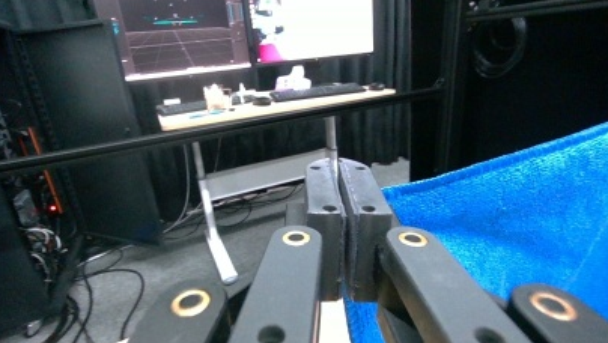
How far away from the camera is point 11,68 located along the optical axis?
1.424 meters

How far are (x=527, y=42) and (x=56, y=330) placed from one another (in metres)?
2.075

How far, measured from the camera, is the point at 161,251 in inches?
67.45

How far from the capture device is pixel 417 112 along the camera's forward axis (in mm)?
1453

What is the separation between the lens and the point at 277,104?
1350 millimetres

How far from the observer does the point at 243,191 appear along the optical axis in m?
1.747

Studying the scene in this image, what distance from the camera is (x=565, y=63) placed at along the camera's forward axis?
110.2cm

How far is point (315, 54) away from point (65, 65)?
1112 millimetres

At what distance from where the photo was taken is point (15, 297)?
115.9 centimetres

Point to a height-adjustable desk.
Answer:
(285, 109)

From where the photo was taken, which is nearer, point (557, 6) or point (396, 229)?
point (396, 229)

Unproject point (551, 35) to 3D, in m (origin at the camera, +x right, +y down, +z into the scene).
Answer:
(0.852, -0.469, 1.115)

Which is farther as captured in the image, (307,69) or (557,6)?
(307,69)

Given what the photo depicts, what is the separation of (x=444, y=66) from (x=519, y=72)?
0.280 meters

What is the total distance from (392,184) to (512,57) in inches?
48.00

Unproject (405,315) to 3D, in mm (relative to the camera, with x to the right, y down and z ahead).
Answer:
(21, 30, 67)

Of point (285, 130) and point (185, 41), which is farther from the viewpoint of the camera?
point (285, 130)

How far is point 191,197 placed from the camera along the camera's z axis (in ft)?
6.442
